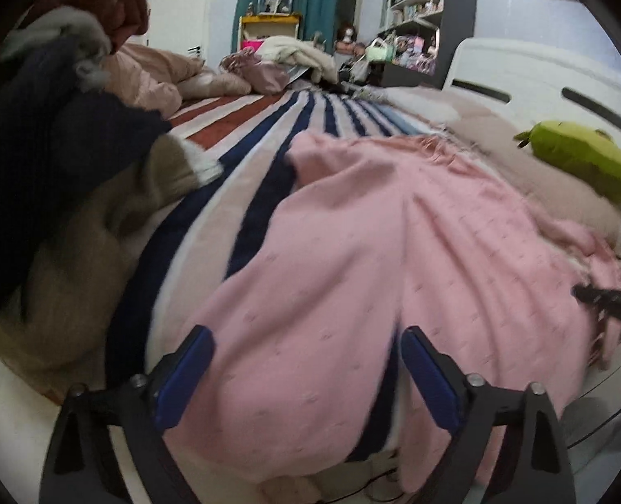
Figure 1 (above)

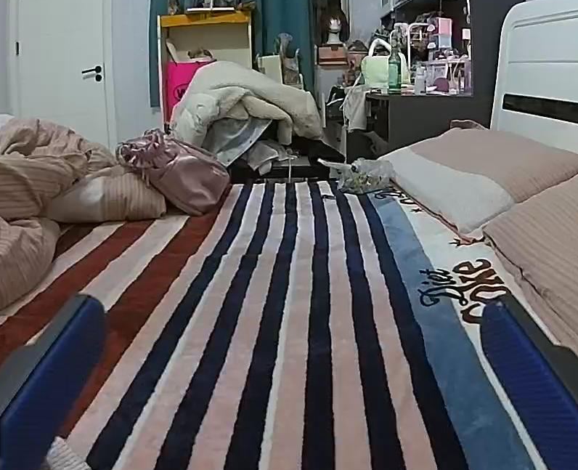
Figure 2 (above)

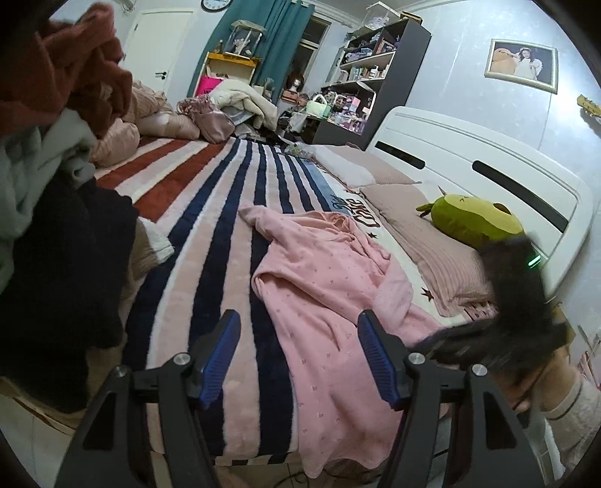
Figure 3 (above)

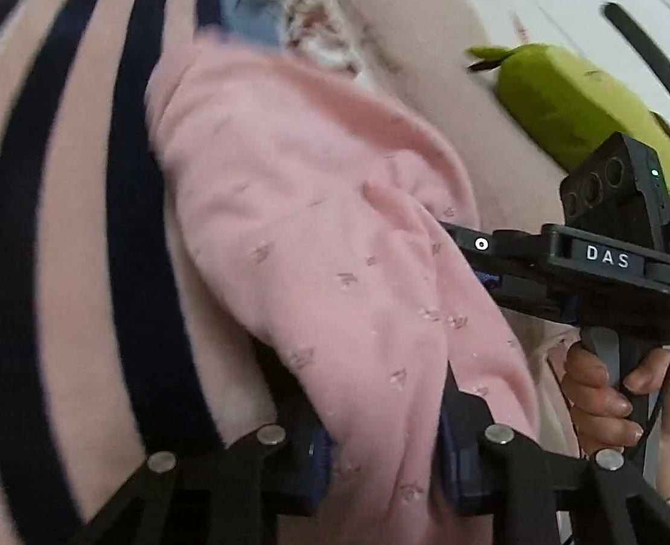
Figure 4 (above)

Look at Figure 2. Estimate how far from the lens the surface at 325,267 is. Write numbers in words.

Eighty-six centimetres

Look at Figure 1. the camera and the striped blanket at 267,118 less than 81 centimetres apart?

Yes

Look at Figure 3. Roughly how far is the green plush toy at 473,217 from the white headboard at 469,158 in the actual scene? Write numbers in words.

Fifty-two centimetres

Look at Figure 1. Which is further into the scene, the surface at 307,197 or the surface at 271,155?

The surface at 271,155

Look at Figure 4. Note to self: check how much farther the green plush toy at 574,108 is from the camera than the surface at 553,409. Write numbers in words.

Six centimetres

